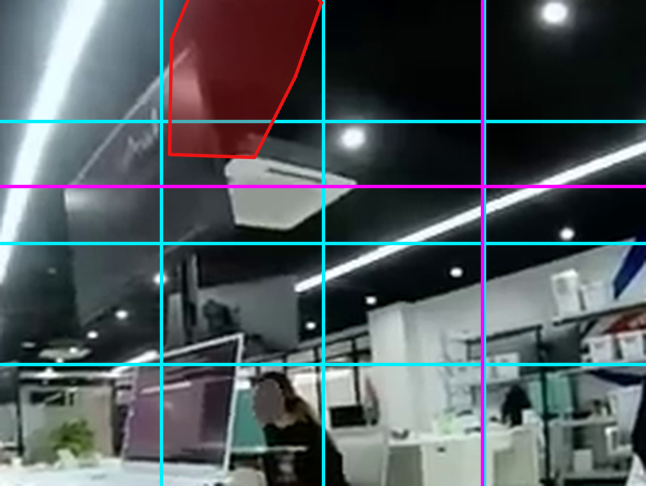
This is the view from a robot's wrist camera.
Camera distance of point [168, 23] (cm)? 237 centimeters
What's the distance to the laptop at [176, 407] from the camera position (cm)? 89 centimeters
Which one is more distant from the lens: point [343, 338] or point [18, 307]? Point [343, 338]
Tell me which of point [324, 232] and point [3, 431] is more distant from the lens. Point [324, 232]
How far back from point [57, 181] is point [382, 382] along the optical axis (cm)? 217 centimeters
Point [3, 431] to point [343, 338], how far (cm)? 381 centimeters
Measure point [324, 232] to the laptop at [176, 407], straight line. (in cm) 421 centimeters
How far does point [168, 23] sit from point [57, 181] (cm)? 168 centimeters
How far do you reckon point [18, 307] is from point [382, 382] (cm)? 417 centimeters
